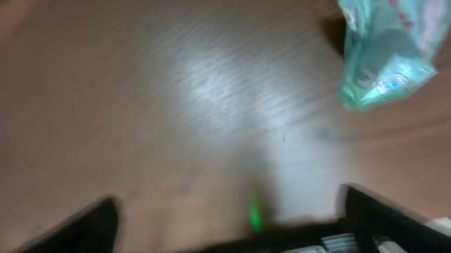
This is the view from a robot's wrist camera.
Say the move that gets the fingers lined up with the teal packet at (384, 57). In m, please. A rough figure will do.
Right: 0.08 m, up: 0.06 m

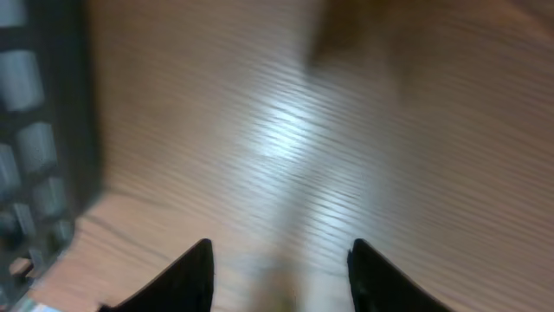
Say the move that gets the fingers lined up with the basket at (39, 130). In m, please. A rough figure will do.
Left: 0.12 m, up: 0.02 m

